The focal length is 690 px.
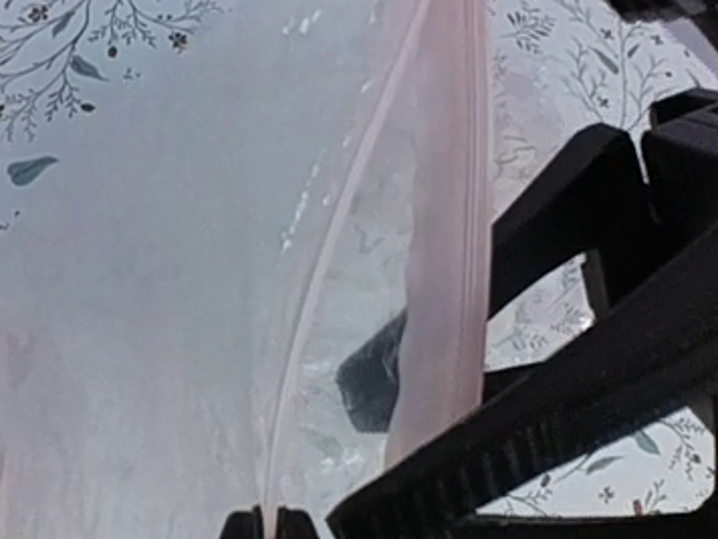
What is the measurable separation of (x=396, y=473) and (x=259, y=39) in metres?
0.42

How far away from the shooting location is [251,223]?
44.4 cm

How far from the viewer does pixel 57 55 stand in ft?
1.38

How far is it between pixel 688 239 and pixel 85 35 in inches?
16.88

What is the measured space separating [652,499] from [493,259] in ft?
1.14

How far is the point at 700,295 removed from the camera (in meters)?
0.08

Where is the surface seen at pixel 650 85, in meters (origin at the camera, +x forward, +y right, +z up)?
(0.558, 0.261, 0.154)

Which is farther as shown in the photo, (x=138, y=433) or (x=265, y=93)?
(x=265, y=93)

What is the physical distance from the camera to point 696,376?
0.08 metres

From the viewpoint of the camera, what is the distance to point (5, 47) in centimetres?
41.3

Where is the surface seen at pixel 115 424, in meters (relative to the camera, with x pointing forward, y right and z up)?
(0.385, -0.142, -0.095)

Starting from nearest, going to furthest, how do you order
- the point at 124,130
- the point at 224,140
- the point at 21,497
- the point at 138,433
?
the point at 21,497 < the point at 138,433 < the point at 124,130 < the point at 224,140

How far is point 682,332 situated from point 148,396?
1.208 feet

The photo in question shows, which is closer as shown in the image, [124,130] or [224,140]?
[124,130]

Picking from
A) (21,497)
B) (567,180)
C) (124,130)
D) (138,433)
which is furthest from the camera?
(124,130)

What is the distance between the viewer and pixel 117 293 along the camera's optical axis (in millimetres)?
417

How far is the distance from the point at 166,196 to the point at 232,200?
0.146ft

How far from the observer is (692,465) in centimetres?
42.0

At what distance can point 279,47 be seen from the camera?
1.545ft

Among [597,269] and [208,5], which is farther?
[208,5]

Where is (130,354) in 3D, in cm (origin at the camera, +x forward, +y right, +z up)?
(40.6, -13.9, -5.4)

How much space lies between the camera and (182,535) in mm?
367

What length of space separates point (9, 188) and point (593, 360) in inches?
15.02
